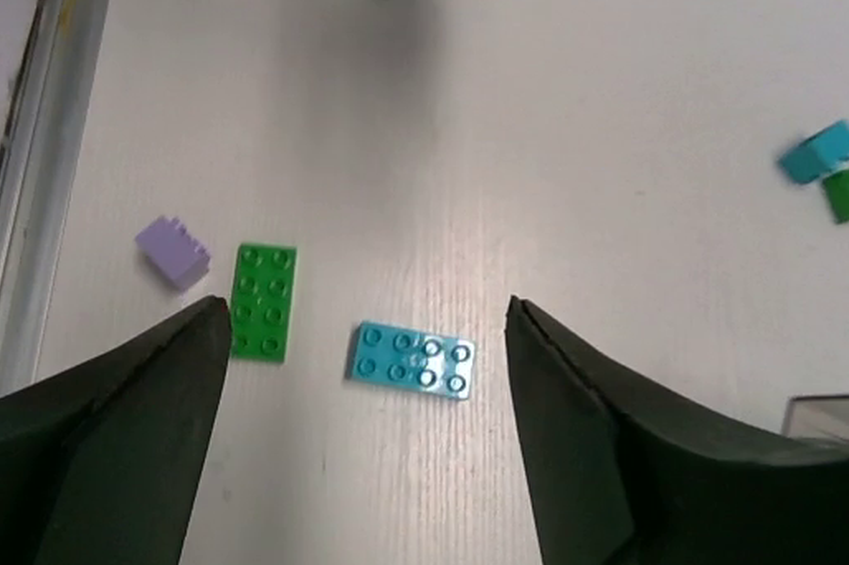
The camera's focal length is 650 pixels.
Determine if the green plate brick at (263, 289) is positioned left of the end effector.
Yes
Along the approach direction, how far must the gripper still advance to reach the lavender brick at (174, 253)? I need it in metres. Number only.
0.12
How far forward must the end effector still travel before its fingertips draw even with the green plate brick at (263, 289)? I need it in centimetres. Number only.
12
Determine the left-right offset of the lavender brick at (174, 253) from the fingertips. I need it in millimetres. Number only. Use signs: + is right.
-108
